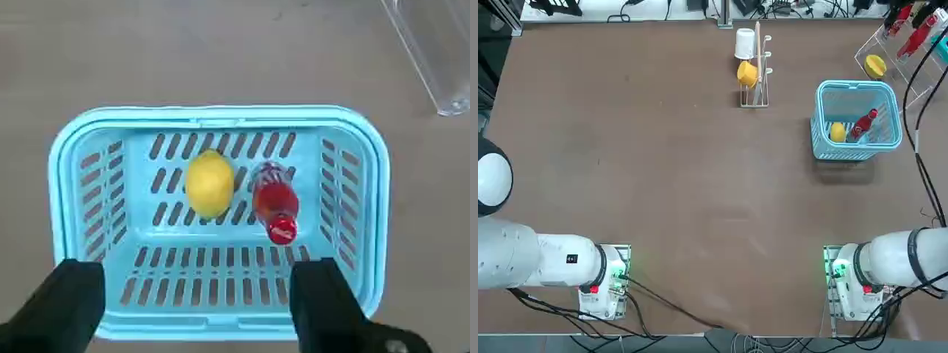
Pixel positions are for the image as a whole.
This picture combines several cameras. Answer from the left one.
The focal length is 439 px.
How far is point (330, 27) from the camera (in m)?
0.56
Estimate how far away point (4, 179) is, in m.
0.60
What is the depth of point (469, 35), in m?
0.56
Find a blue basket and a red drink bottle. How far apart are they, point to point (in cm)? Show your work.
Blue basket: pixel (215, 118), depth ~ 40.5 cm
Red drink bottle: pixel (276, 199), depth ~ 45.7 cm
Difference in the image plane ~ 10.4 cm
Depth difference = 45.7 - 40.5 = 5.2 cm
Distance = sqrt(difference in the image plane**2 + depth difference**2) = sqrt(10.4**2 + 5.2**2) = 11.6 cm
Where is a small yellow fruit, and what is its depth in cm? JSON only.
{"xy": [210, 182], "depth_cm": 53.8}
